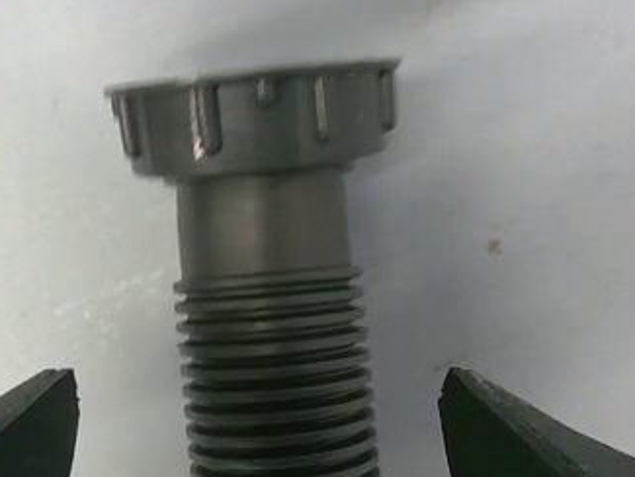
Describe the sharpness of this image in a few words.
Slightly blurry and soft.
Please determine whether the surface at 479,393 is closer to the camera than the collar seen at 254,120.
yes
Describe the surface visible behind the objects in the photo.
It is a plain, pale grey-white surface with a few small marks.
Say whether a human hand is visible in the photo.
No, no hand is visible.
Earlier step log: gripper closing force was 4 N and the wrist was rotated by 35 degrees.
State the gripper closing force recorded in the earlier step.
The recorded gripper closing force was 4 N.
